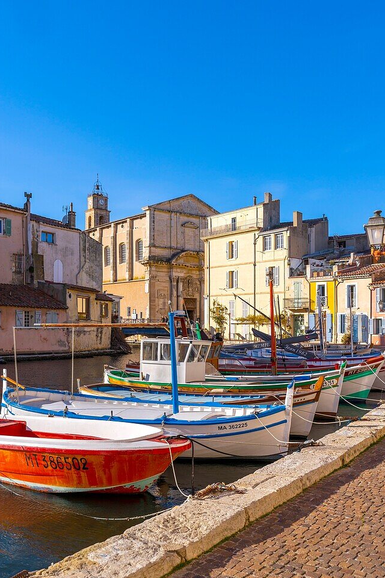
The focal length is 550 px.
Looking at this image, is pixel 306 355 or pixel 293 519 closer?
pixel 293 519

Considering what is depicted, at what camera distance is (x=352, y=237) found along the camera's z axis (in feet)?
167

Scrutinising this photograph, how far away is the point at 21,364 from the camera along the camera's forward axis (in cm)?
3579

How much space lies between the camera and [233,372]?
74.1ft

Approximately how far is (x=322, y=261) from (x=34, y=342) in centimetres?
2468

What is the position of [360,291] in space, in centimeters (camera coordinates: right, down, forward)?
(1235, 15, 4001)

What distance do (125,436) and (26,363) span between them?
91.2 feet

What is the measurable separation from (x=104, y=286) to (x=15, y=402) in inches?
2416

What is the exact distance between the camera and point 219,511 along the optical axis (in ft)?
19.7

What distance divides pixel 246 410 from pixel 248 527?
7597 mm

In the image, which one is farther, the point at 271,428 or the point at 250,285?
the point at 250,285

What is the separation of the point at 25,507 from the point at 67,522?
1.15m

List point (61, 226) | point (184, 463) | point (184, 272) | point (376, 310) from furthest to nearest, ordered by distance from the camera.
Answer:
point (184, 272)
point (61, 226)
point (376, 310)
point (184, 463)

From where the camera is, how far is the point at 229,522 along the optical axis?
573 centimetres

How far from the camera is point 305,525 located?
596 centimetres

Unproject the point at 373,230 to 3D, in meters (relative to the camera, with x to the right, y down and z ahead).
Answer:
(3.52, -1.14, 10.57)

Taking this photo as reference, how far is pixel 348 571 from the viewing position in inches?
192

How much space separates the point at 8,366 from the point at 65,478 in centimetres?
2626

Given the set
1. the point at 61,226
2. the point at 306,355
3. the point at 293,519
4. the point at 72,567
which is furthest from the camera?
the point at 61,226

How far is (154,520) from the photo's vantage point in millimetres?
5873

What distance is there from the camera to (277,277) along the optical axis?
161ft

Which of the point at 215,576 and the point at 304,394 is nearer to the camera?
the point at 215,576

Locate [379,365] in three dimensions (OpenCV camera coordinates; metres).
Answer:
(7.26, 2.94, 21.17)
